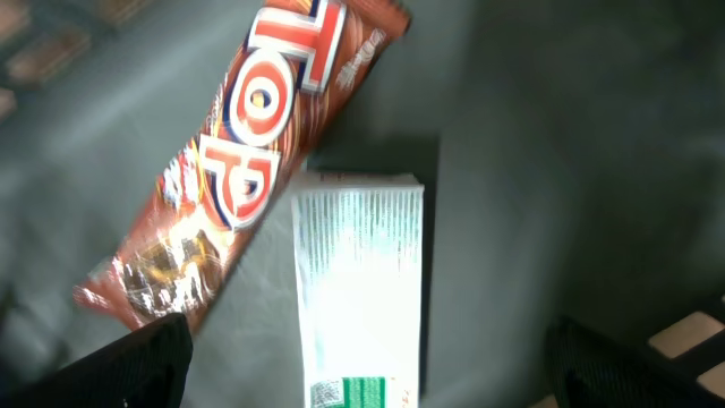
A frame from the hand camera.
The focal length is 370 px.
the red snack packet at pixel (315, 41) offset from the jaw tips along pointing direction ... 8.1 centimetres.
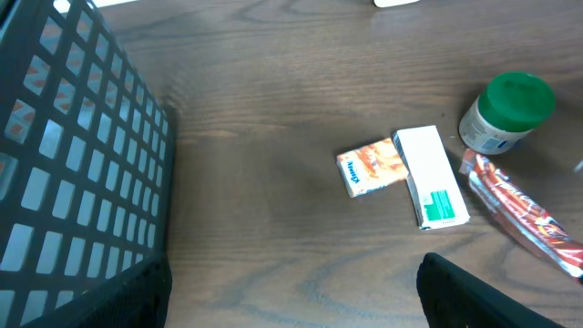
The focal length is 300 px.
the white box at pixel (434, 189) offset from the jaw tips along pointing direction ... 22.7 centimetres.
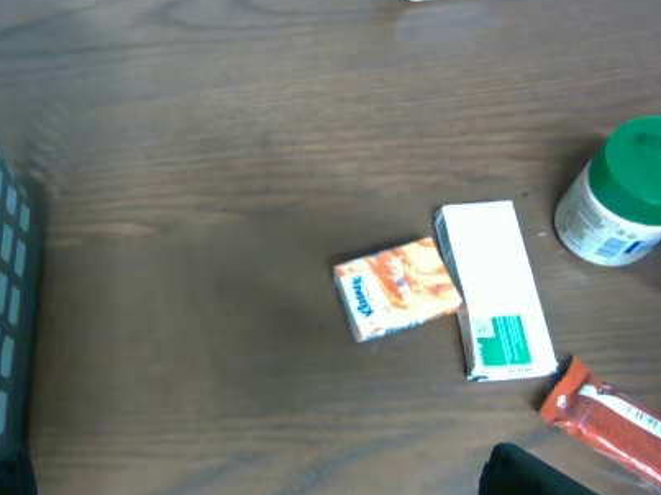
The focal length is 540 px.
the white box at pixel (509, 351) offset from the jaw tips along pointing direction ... 21.7 centimetres.
